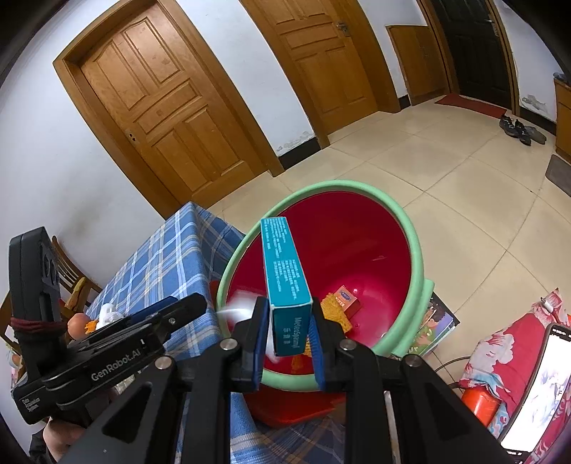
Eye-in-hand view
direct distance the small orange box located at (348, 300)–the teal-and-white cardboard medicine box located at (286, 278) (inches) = 12.4
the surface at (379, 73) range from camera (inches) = 54.6
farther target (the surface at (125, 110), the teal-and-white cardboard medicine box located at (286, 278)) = surface at (125, 110)
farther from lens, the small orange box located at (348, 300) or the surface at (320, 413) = small orange box located at (348, 300)
